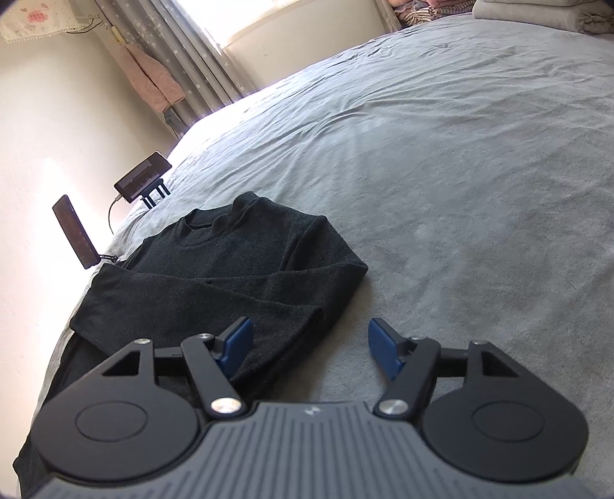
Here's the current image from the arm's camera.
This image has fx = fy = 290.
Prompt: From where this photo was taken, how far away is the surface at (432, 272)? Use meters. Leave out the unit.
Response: 0.162

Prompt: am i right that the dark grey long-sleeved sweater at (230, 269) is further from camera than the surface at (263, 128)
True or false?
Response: False.

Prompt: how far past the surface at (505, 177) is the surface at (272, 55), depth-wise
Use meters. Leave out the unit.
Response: 1.674

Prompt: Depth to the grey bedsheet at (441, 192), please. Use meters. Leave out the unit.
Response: 0.203

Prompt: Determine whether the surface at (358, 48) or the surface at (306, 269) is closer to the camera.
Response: surface at (306, 269)

